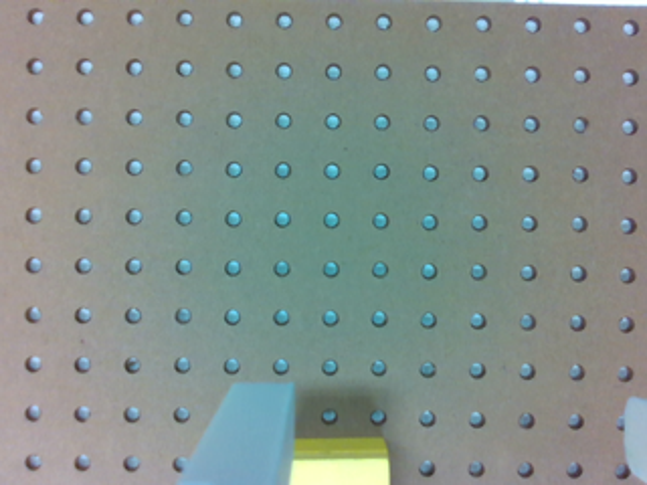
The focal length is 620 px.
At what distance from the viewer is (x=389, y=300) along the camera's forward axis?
1.173 ft

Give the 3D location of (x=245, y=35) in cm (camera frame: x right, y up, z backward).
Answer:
(-4.5, 11.8, -35.6)

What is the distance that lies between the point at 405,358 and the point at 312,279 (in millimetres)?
70

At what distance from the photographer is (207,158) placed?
1.170 ft

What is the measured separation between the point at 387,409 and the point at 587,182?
173 millimetres

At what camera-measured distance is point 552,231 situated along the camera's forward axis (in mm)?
357

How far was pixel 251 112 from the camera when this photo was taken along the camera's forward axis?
356 millimetres

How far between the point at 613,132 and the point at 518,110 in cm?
5.6

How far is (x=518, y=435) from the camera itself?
359 mm

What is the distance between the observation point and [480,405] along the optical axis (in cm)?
35.9

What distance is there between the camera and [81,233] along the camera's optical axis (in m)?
0.357

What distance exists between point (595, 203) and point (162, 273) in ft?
0.824

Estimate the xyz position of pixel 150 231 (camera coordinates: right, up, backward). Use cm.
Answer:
(-10.0, 0.6, -35.7)

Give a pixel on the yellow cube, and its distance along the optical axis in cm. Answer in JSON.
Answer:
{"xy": [338, 459], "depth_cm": 32.8}

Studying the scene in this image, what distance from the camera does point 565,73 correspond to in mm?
356
